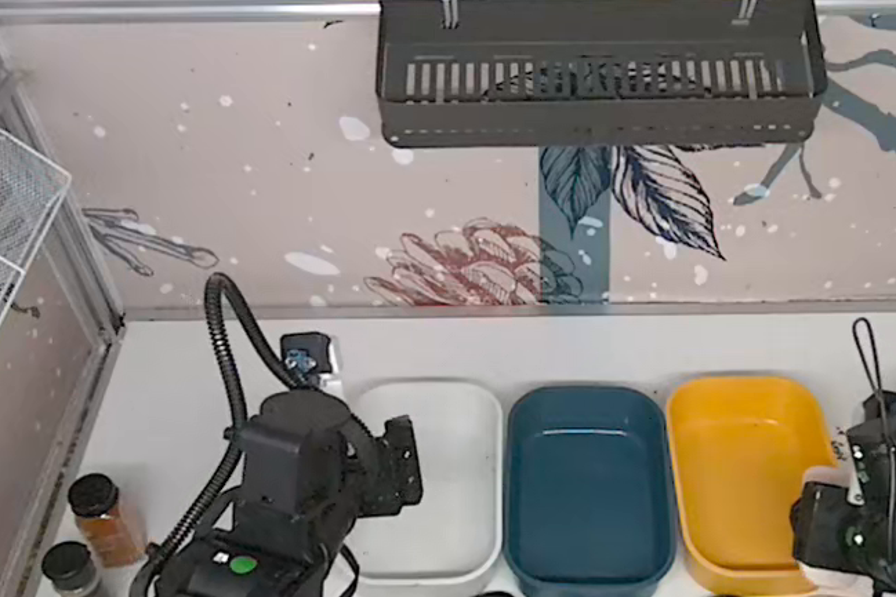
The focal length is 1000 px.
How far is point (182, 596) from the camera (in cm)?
57.5
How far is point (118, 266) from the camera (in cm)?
122.5
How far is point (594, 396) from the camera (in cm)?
106.5
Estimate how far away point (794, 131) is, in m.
0.928
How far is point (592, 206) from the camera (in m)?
1.173
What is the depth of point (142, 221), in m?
1.182
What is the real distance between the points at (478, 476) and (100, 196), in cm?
54.5
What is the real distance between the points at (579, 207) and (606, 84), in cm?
15.7
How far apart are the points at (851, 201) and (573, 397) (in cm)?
41.5
